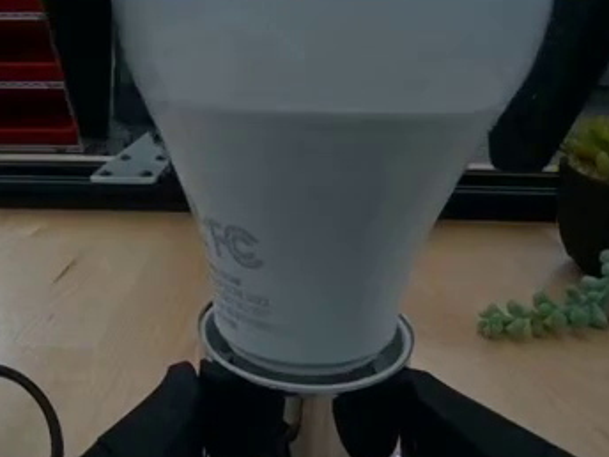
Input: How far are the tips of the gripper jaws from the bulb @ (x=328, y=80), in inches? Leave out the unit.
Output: 2.6
